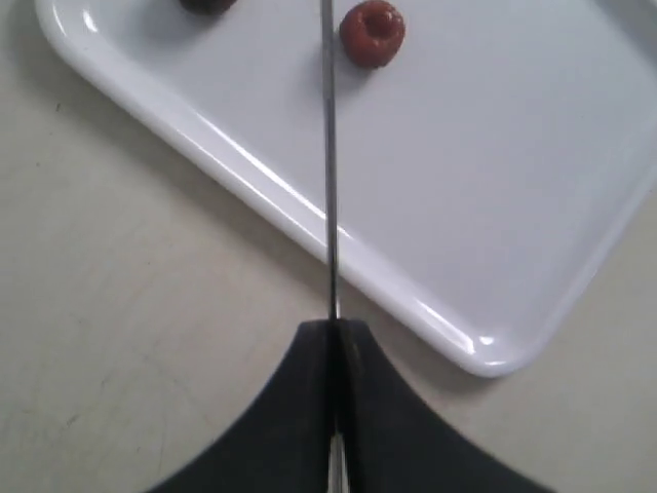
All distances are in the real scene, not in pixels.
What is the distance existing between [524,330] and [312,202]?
118mm

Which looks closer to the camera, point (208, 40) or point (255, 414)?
point (255, 414)

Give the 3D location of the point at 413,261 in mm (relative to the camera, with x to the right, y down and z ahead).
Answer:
(39, 17, 228)

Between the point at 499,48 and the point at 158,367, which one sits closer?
the point at 158,367

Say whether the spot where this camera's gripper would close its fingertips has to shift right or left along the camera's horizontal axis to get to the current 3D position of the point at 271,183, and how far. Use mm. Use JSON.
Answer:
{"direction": "left", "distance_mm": 25}

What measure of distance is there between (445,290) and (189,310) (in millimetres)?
113

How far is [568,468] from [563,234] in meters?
0.12

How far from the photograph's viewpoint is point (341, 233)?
0.22 meters

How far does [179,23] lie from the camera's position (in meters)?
0.20

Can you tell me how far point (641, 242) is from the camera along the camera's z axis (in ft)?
0.84

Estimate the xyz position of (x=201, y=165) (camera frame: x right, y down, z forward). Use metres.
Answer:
(-0.050, -0.023, 0.201)

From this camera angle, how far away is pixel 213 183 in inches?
8.19

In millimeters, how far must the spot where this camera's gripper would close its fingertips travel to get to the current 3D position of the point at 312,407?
40

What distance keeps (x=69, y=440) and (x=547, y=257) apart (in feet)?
0.73

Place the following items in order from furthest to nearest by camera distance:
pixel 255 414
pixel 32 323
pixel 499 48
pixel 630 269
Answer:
1. pixel 630 269
2. pixel 499 48
3. pixel 32 323
4. pixel 255 414

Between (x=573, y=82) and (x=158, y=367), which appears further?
(x=573, y=82)

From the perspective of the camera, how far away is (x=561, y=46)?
0.24 m

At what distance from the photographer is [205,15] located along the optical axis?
0.20 m

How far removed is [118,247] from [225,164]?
2.09 inches

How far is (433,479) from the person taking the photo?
60 millimetres

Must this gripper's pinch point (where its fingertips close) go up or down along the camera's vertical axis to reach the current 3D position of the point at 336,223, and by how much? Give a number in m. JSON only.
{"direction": "up", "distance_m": 0.032}

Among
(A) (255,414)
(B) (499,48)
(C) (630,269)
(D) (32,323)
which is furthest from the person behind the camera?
(C) (630,269)

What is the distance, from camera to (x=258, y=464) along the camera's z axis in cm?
6.4

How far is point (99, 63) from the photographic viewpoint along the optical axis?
0.19m

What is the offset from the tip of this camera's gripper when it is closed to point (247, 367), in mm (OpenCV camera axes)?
(-35, 29, 96)

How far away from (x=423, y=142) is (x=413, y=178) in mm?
17

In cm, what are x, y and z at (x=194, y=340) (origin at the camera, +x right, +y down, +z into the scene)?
(-5.5, 4.8, 21.0)
